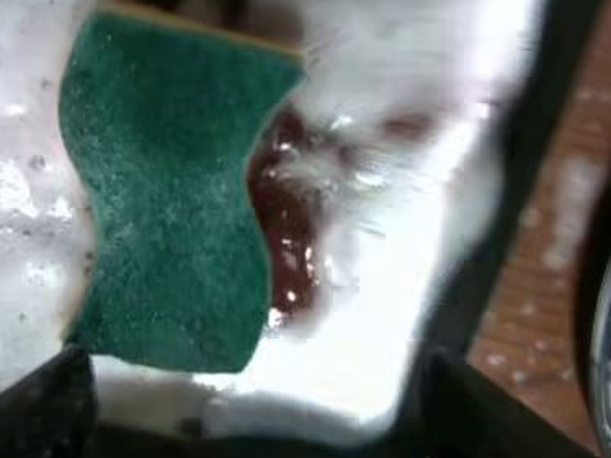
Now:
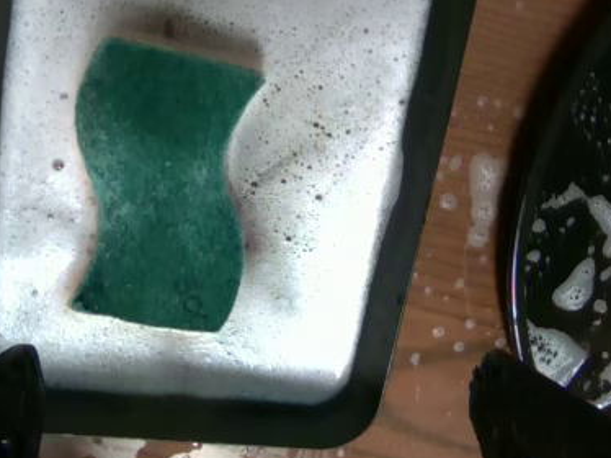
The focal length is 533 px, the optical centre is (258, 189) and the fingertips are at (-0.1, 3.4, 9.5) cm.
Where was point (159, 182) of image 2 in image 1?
[168, 203]
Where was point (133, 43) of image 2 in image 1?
[130, 20]
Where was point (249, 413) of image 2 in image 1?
[275, 451]
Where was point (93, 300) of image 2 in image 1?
[90, 338]
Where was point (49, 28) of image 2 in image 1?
out of view
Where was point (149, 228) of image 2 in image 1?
[156, 257]
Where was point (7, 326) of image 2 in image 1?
out of view
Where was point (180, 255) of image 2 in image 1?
[195, 292]
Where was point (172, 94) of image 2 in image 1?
[182, 90]
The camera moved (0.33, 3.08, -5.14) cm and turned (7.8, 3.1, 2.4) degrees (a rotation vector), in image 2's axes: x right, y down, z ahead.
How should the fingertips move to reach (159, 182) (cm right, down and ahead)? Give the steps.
In image 1: (168, 203)
Lens distortion: small
Corrected for the turn = (168, 203) rotated by (-7.8, -3.1, -2.4) degrees = (139, 281)
Shift in y = 281 - 182 = 99 px
Pixels from centre = 281 - 189 = 92 px
Depth = (focal length · move down - pixels from centre · move ahead) / shift = (533 · 3.08 - 92 · (-5.14)) / 99 = (1641.64 - (-472.88)) / 99 = 2114.52 / 99 = 21.4 cm
Right of the camera = (x - centre x) · depth / focal length = (159 - 258) · 21.4 / 533 = -4.0 cm
Down from the camera = (y - centre y) · depth / focal length = (182 - 189) · 21.4 / 533 = -0.3 cm
From the fingertips = (right, down, depth) - fingertips = (-4.0, -0.3, 21.4) - (-0.1, 3.4, 9.5) = (-3.9, -3.7, 11.9) cm
Would closing now pinch that exact spot? no
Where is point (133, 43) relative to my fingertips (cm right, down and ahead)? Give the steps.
In image 1: (130, 20)
Lens distortion: small
Corrected for the turn = (130, 20) rotated by (-7.8, -3.1, -2.4) degrees = (98, 101)
Shift in y = 101 - 43 = 58 px
Pixels from centre = 101 - 189 = -88 px
Depth = (focal length · move down - pixels from centre · move ahead) / shift = (533 · 3.08 - (-88) · (-5.14)) / 58 = (1641.64 - 452.32) / 58 = 1189.32 / 58 = 20.5 cm
Right of the camera = (x - centre x) · depth / focal length = (133 - 258) · 20.5 / 533 = -4.8 cm
Down from the camera = (y - centre y) · depth / focal length = (43 - 189) · 20.5 / 533 = -5.6 cm
From the fingertips = (right, down, depth) - fingertips = (-4.8, -5.6, 20.5) - (-0.1, 3.4, 9.5) = (-4.7, -9.0, 11.0) cm
Would closing now pinch that exact spot? no
